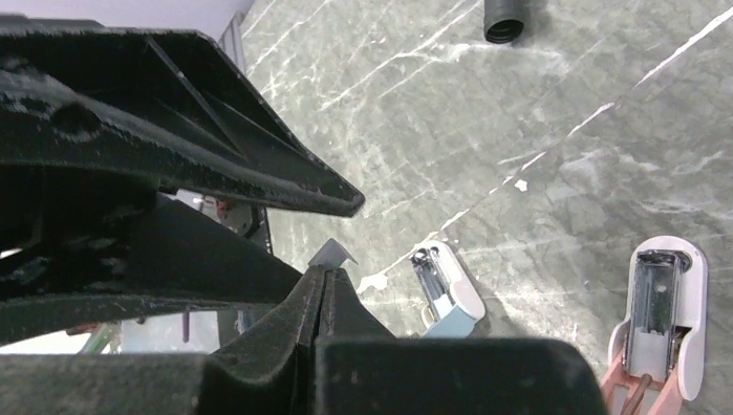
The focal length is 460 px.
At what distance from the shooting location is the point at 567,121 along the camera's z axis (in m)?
0.260

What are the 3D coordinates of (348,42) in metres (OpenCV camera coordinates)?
(-0.018, -0.162, 0.450)

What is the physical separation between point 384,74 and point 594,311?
0.255 meters

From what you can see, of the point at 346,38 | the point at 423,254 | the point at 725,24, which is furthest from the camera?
the point at 346,38

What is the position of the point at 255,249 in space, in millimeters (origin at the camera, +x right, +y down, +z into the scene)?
(-41, 16, 166)

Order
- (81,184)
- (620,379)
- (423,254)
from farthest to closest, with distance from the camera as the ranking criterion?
1. (423,254)
2. (620,379)
3. (81,184)

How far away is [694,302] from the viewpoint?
0.189 meters

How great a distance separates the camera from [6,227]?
126 millimetres

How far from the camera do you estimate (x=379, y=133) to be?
381mm

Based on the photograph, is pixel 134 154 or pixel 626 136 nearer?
pixel 134 154

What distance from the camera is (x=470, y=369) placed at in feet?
0.107

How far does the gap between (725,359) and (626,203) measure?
7.7cm

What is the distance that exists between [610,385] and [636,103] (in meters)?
0.139

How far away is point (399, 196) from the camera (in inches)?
13.65

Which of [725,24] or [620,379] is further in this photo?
[725,24]

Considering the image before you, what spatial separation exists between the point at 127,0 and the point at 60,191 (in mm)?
638

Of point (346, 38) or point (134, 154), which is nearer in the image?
point (134, 154)

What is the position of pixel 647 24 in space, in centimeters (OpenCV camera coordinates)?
(14.4, -9.4, 24.1)

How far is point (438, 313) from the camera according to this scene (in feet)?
0.886

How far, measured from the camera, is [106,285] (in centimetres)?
12.9

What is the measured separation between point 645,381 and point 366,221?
0.734 feet

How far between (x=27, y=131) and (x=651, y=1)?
0.279 meters

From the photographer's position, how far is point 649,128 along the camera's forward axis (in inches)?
8.97
